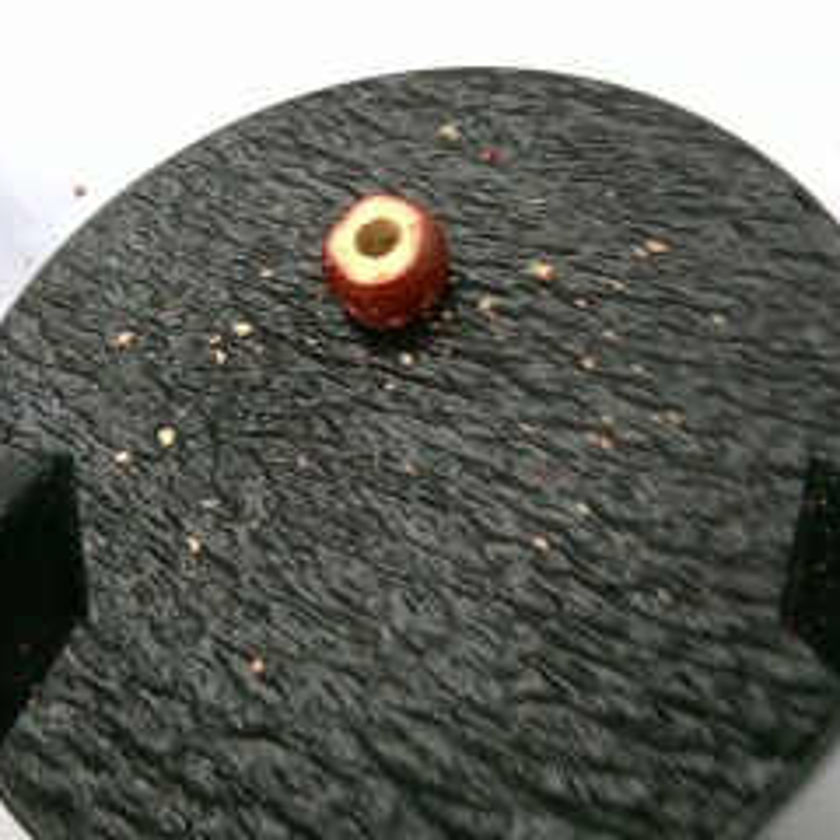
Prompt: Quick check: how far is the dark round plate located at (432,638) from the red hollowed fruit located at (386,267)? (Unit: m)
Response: 0.082 metres

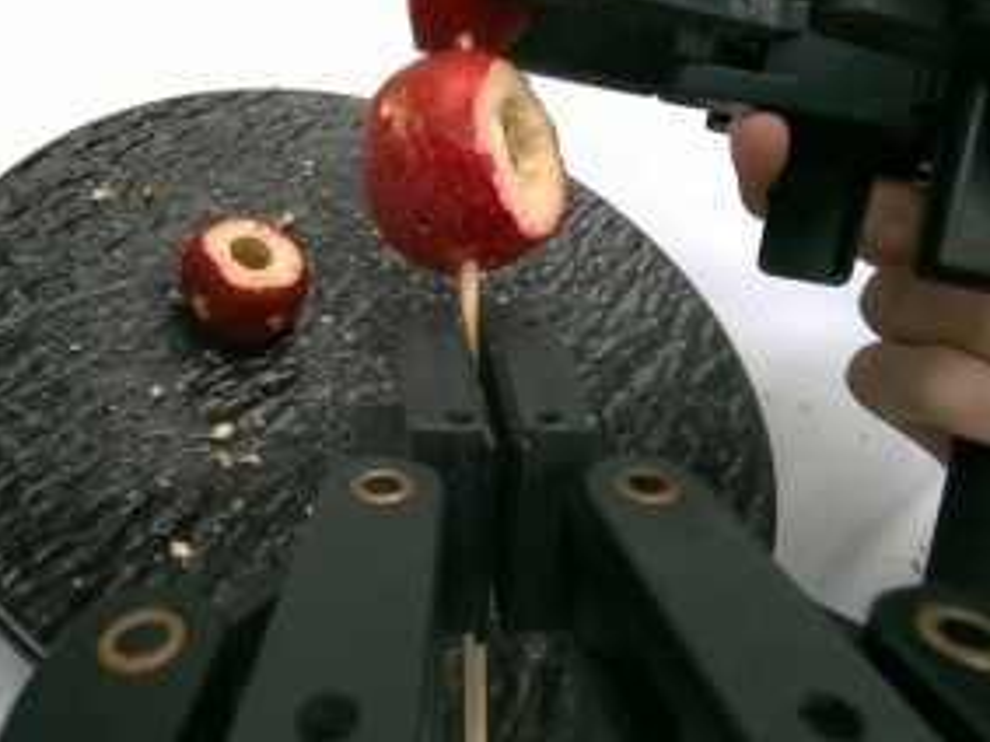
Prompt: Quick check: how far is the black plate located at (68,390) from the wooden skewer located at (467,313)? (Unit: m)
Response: 0.107 metres

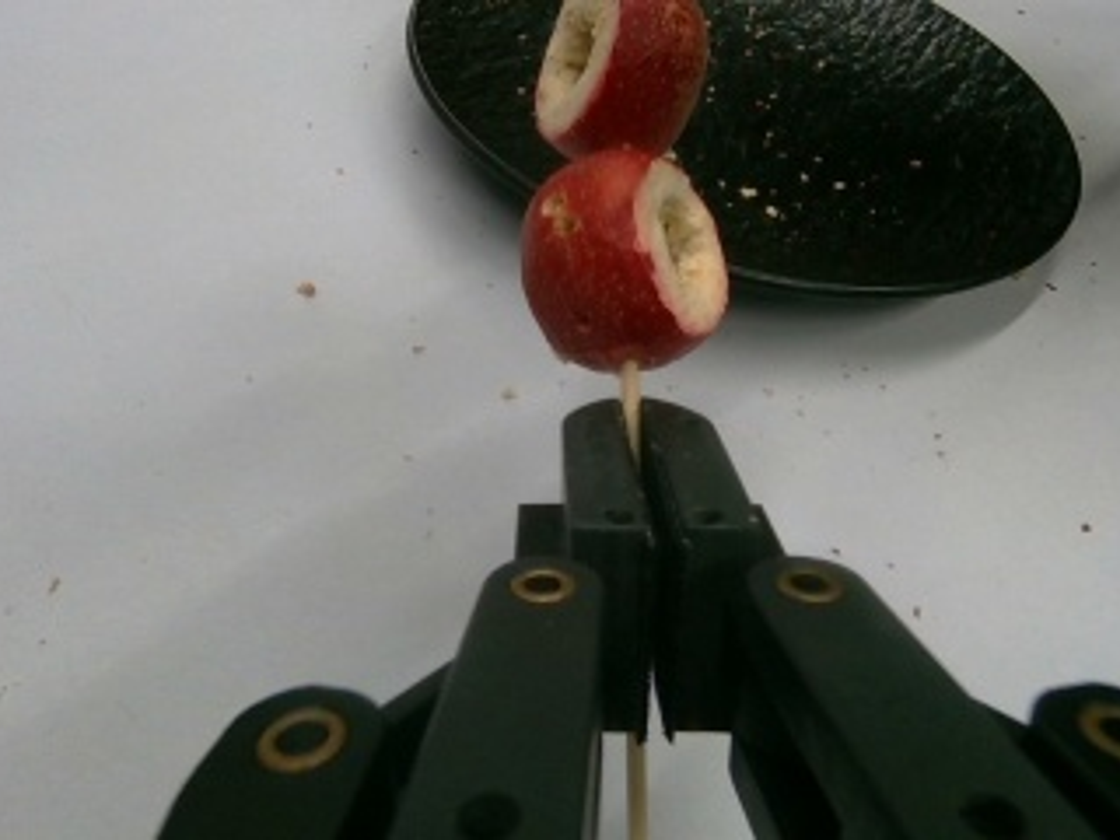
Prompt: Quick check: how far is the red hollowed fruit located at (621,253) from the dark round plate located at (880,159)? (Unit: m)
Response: 0.193 metres

